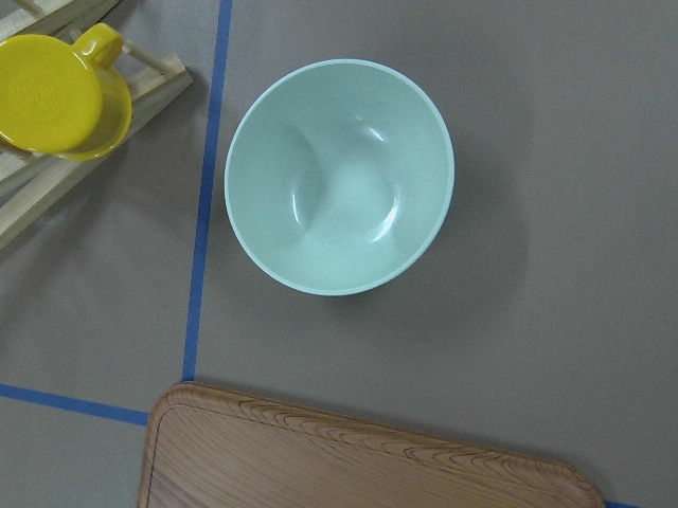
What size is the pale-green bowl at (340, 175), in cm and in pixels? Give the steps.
Physical span: about 13.4 cm
Edges: (339, 59), (339, 294)
Span in the image = 294 - 59 = 235 px
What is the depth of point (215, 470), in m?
0.334
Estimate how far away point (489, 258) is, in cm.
30.7
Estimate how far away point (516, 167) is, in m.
0.306
